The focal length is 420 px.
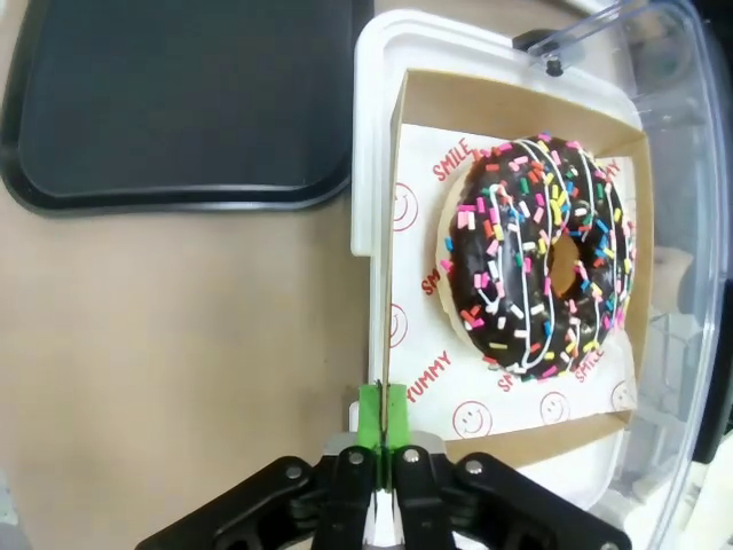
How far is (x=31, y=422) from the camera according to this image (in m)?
0.220

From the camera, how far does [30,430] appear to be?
0.725 feet

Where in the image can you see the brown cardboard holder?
(527, 99)

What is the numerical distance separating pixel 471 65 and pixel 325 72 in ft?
0.299

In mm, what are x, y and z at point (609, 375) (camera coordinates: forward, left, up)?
(239, -166, -58)

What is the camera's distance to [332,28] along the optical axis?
0.781ft

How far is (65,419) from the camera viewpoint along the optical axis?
0.225m

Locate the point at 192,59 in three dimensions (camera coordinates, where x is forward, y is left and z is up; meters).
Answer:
(0.225, 0.107, 0.146)

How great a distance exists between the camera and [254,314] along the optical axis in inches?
9.59

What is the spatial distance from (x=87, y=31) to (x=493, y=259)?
1.001 ft

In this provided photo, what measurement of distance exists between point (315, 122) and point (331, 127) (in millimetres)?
10

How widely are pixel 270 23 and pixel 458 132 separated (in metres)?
0.145

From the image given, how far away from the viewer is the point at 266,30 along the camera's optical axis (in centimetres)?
23.1

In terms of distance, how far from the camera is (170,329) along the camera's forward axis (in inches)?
9.24

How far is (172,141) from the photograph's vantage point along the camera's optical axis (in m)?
0.227
